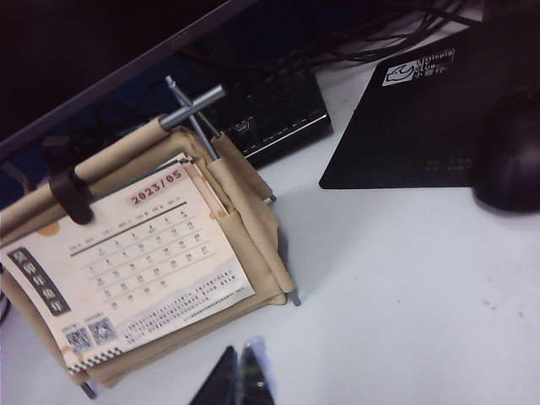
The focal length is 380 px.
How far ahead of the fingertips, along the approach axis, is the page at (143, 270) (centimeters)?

~14.6 cm

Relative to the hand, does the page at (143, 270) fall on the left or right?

left

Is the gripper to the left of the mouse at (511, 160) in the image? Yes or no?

yes

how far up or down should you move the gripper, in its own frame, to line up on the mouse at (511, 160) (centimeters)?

down: 2.3 cm

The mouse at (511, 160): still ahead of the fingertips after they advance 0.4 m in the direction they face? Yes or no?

no

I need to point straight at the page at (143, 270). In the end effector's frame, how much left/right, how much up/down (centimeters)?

left: 8.9 cm; down: 10.5 cm

